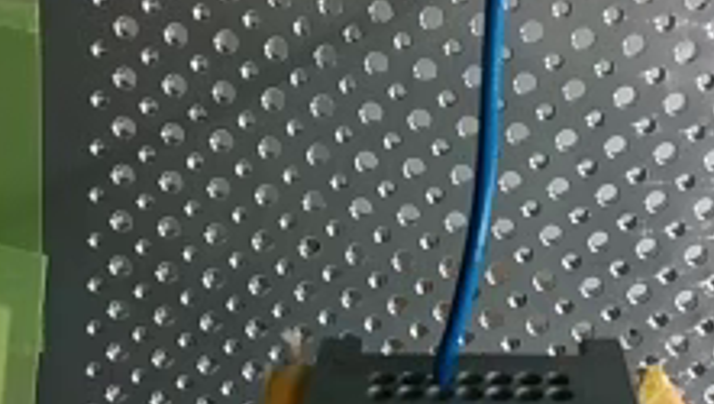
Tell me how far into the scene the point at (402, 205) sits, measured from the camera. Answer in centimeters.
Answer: The camera is separated from the point at (402, 205) by 40.3 centimeters.
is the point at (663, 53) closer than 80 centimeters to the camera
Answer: yes
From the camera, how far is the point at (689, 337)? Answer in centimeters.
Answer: The camera depth at the point at (689, 337) is 39.7 centimeters.
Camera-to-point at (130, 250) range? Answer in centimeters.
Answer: The point at (130, 250) sits 42.5 centimeters from the camera.
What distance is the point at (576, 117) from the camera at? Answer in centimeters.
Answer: As far as I can tell, the point at (576, 117) is 38.4 centimeters from the camera.
